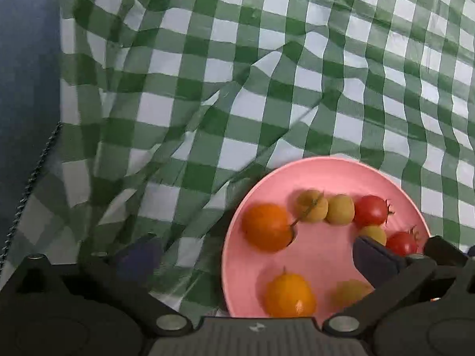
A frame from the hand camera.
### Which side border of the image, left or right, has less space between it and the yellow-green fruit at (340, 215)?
Right.

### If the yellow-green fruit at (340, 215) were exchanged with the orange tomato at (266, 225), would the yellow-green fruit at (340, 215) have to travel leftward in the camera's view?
Yes.

